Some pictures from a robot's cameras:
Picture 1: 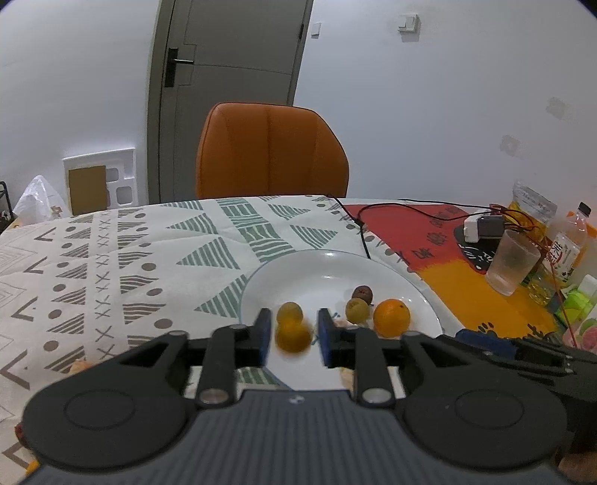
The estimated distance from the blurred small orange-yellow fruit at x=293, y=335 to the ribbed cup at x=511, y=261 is 45.1 cm.
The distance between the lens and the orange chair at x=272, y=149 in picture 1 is 76.2 cm.
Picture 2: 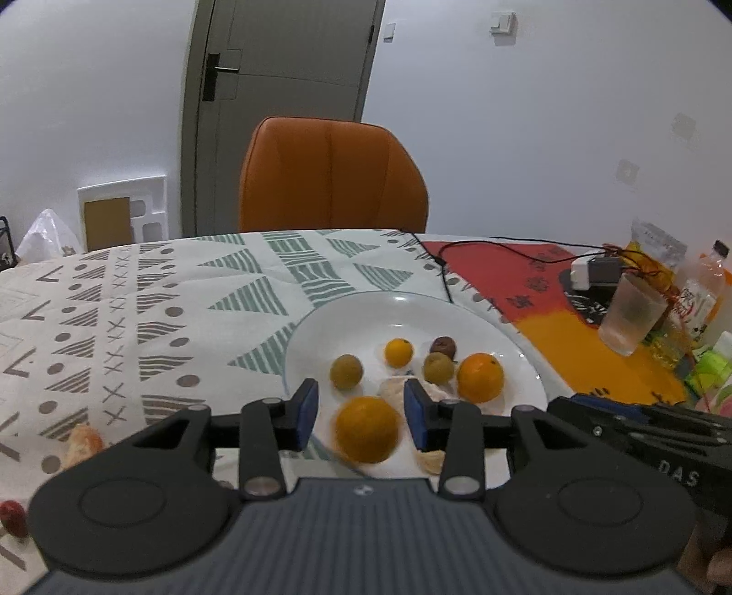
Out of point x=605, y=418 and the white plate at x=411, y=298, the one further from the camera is the white plate at x=411, y=298.
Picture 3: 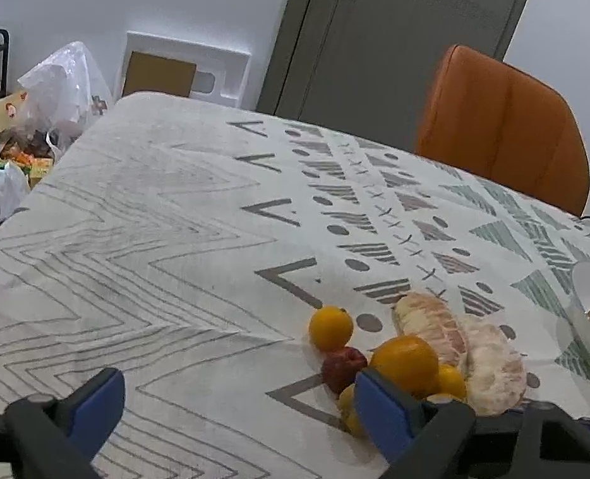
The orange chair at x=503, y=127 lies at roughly 87.2 cm from the camera.
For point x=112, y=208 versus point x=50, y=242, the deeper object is point x=112, y=208.
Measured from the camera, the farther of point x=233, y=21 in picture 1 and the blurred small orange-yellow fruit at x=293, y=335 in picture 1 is point x=233, y=21 in picture 1.
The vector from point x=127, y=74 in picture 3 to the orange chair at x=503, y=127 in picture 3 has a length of 125.3 cm.
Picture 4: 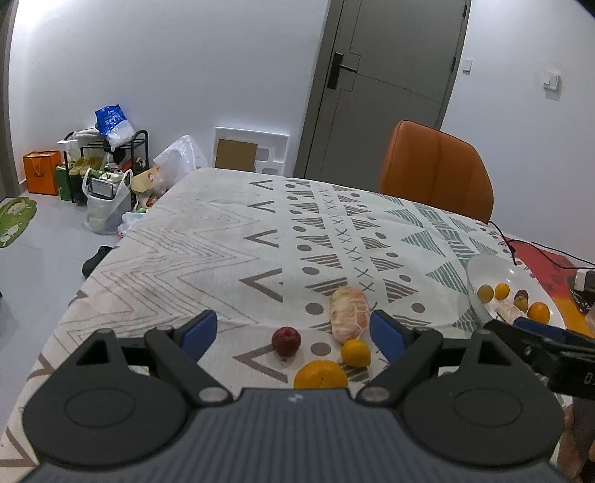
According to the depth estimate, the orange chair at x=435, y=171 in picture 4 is 78.9 cm from the camera.
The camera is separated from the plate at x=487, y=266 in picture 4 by 34.5 cm.
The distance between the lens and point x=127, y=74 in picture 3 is 152.6 cm.
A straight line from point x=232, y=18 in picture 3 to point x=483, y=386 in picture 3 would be 157.6 cm long.
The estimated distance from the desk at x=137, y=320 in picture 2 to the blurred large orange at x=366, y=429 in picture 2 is 25.9 cm.
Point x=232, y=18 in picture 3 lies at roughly 152.9 cm from the camera.
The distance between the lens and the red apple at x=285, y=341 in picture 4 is 21.0 cm.
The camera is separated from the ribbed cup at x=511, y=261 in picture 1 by 37.6 cm.
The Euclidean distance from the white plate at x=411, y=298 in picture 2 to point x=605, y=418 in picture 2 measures 21.4 cm.
